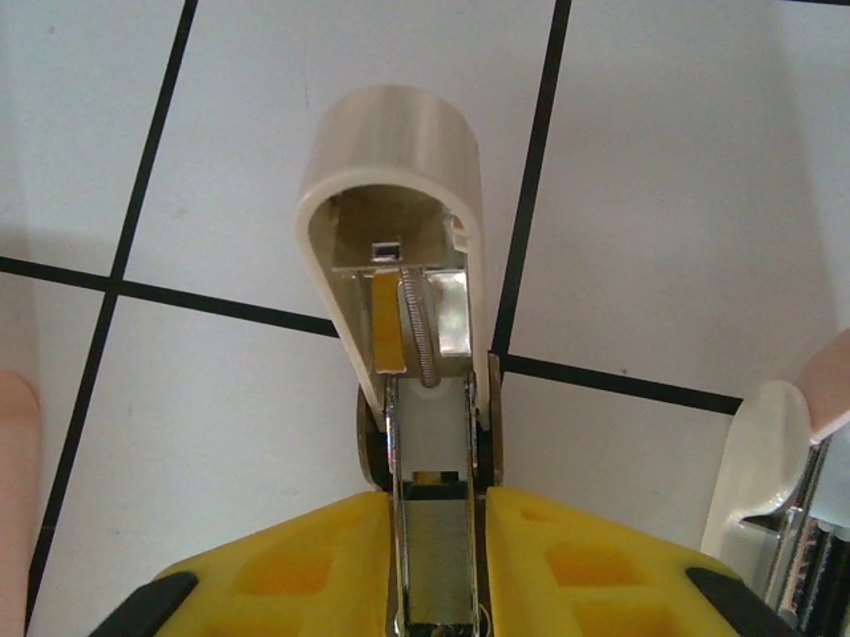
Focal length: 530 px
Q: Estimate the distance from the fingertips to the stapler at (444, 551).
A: about 1.0 centimeters
